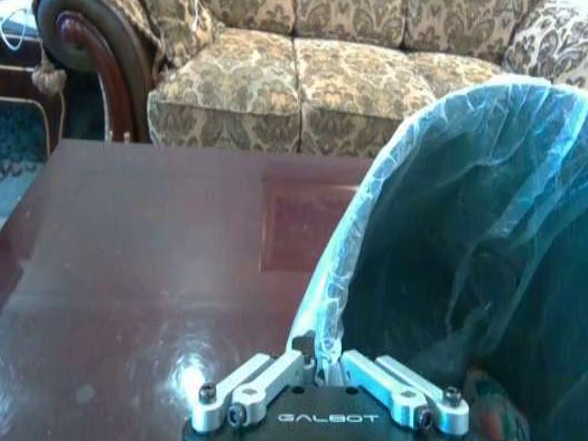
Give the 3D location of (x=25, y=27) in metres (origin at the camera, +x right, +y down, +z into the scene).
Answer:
(-0.867, -0.467, 1.177)

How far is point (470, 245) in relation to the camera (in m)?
0.287

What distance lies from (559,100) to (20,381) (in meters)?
0.609

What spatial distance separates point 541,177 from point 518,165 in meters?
0.015

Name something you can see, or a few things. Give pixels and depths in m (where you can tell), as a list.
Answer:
- bin [495,231]: 0.272 m
- colourful wrapper [495,422]

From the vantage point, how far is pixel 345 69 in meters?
1.421

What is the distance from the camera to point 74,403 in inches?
17.99

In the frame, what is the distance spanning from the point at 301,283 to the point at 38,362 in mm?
389

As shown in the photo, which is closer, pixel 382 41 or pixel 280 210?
pixel 280 210

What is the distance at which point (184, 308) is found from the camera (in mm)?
573

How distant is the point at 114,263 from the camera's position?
61.7cm

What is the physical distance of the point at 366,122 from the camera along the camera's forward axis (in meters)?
1.259

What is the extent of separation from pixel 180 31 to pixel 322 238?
91.8 centimetres

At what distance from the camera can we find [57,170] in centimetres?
77.2

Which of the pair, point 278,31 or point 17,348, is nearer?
point 17,348

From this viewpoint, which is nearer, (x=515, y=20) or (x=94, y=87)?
(x=94, y=87)

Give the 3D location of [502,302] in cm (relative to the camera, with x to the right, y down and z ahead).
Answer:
(17.2, 5.1, 29.7)

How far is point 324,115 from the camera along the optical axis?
1.251m
